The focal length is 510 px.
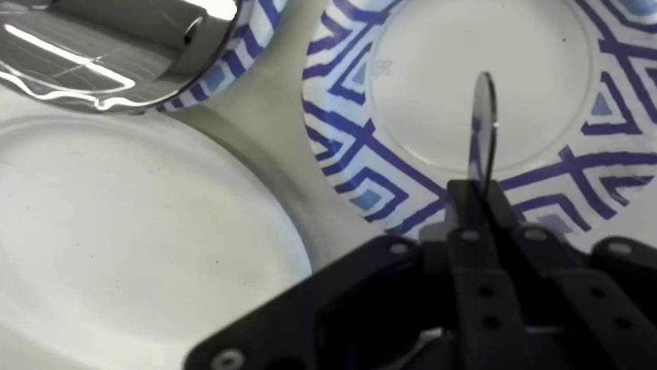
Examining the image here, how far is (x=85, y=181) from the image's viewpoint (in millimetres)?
299

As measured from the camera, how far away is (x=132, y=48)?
191mm

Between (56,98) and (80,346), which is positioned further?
(80,346)

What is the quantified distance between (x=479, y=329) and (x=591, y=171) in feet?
0.543

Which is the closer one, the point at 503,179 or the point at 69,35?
the point at 69,35

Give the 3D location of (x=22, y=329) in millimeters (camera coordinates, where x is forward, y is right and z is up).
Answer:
(362, -200, -94)

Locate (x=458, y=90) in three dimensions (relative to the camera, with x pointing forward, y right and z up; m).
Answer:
(0.229, 0.060, 0.044)

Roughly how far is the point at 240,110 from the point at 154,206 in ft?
0.278

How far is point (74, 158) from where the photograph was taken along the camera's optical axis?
291mm

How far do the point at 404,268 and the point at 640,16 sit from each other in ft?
0.442

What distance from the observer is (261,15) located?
19.1 cm

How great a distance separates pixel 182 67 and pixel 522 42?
140 mm

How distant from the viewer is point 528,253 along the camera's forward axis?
0.382ft

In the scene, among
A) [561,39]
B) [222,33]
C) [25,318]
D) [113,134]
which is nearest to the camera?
[222,33]

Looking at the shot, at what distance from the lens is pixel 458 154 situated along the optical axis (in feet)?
0.811

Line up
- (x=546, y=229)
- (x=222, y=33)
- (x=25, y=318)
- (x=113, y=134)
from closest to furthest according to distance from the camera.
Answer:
(x=546, y=229) → (x=222, y=33) → (x=113, y=134) → (x=25, y=318)

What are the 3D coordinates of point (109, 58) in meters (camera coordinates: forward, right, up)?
(0.194, -0.080, 0.046)

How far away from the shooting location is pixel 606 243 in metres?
0.117

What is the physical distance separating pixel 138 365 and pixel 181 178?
161 mm

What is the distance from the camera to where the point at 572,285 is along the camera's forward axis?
9.6 cm

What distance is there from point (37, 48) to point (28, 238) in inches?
7.02

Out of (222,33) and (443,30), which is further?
(443,30)

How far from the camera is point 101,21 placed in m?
0.191
